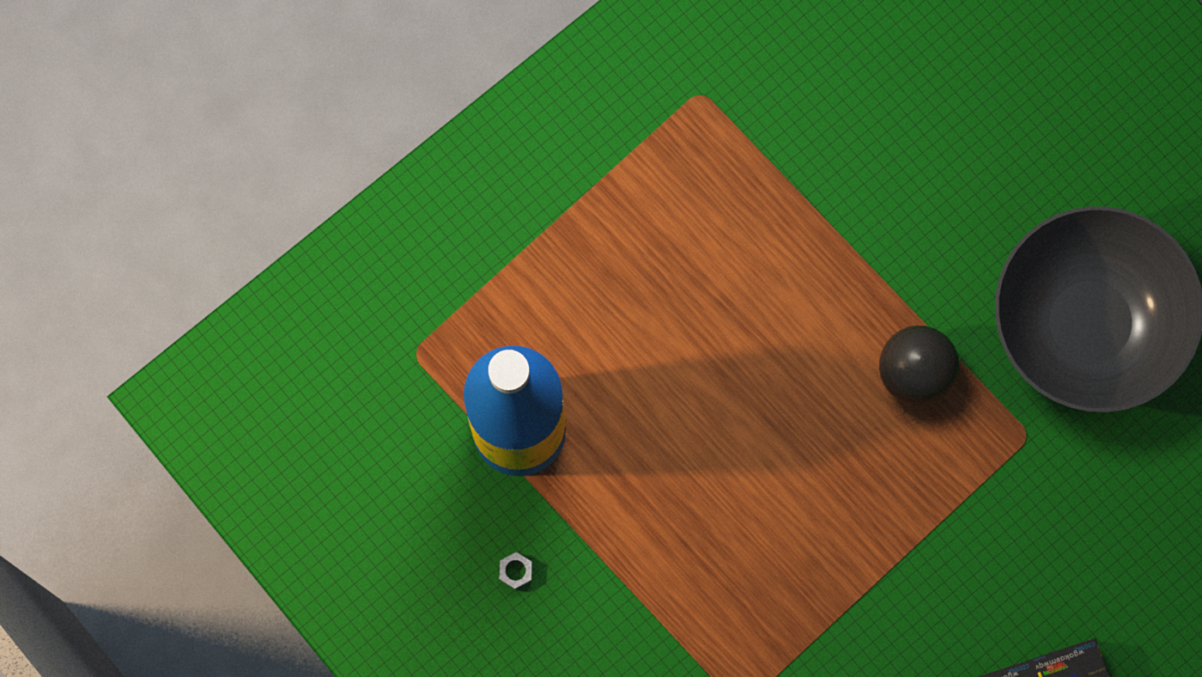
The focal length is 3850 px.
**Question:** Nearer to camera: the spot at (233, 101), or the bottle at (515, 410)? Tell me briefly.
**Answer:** The bottle at (515, 410), I think.

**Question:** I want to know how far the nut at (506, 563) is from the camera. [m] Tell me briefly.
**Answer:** 3.11 m from the camera.

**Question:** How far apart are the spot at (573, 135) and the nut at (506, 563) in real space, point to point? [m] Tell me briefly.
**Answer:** It's about 0.36 m.

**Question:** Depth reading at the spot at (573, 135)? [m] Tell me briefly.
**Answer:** Approximately 3.19 m.

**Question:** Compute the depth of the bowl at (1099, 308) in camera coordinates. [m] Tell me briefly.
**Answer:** Roughly 3.16 m from the viewpoint.

